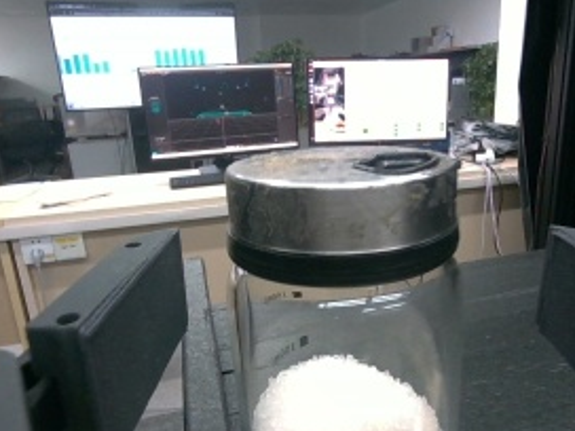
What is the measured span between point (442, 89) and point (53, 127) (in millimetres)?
3948

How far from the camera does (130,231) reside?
135.4 centimetres

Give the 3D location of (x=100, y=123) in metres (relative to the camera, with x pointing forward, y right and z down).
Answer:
(3.796, -1.484, -0.733)

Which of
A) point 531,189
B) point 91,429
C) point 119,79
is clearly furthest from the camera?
point 119,79

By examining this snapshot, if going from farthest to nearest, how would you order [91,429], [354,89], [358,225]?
[354,89] → [358,225] → [91,429]

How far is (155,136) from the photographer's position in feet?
5.621

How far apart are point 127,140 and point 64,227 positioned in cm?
262.3

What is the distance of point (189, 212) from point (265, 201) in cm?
125.5

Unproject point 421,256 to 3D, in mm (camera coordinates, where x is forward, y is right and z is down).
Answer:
(102, 30, 9)

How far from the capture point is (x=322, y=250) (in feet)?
0.326

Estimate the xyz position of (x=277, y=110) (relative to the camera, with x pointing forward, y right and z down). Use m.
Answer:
(1.735, -0.033, -0.392)

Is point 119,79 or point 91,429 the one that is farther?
point 119,79

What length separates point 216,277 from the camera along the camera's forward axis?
1.369 metres

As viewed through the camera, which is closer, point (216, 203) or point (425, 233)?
point (425, 233)

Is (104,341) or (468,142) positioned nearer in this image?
(104,341)

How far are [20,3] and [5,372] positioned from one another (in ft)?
18.342

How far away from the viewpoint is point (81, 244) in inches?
53.16

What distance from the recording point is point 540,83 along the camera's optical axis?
3.985ft

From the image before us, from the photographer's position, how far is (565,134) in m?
1.168

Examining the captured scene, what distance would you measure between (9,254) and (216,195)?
600mm

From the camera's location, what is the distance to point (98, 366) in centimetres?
6.9

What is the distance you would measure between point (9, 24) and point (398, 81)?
14.505 ft

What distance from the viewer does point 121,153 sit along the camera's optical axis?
3.827 metres
